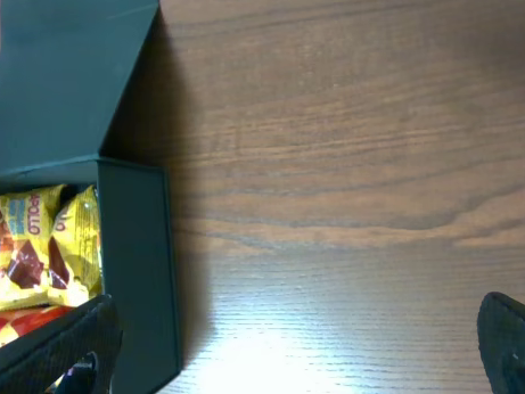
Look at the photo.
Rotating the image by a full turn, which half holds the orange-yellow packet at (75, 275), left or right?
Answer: left
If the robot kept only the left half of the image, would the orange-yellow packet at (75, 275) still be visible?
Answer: yes
